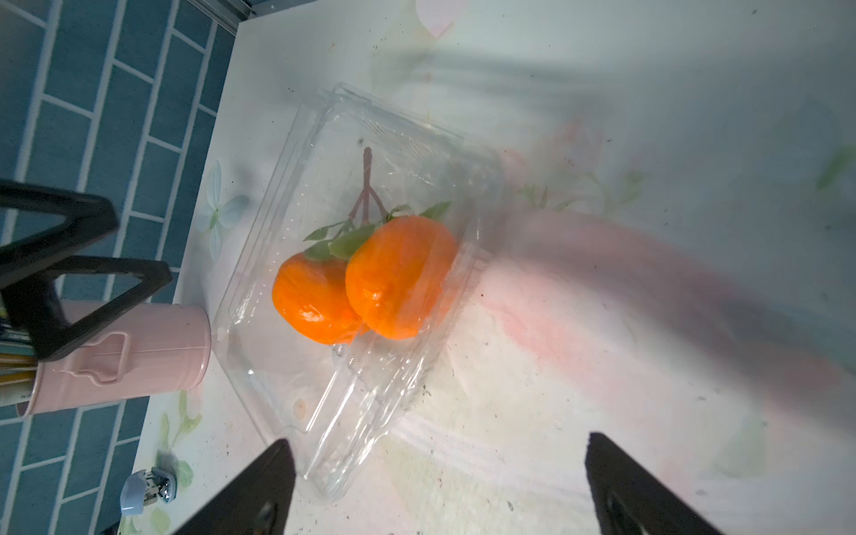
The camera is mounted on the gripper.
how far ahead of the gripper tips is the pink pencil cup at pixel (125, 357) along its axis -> 0.15 metres
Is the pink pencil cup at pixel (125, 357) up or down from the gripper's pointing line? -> down
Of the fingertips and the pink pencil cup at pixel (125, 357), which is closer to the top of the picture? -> the pink pencil cup at pixel (125, 357)
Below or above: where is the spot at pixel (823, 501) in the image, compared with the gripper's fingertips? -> below
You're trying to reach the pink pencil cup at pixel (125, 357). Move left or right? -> left
